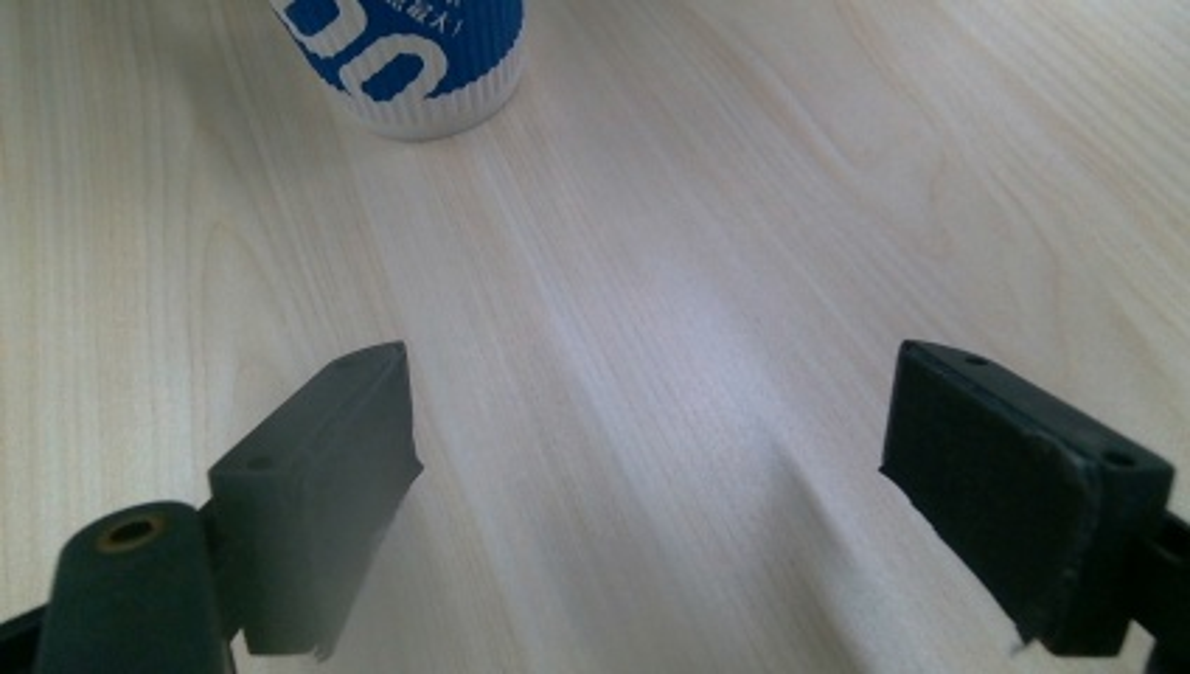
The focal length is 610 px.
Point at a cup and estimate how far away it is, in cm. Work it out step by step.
Position in the image: (413, 60)
Edges: (315, 70), (520, 70)
Size in the image = 520 − 315 = 205 px
Real size ≈ 5.3 cm
Depth = focal length × real size / size in the image = 610 × 5.3 / 205 = 15.8 cm
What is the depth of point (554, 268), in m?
0.153
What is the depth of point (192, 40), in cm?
19.6
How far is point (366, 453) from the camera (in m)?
0.081
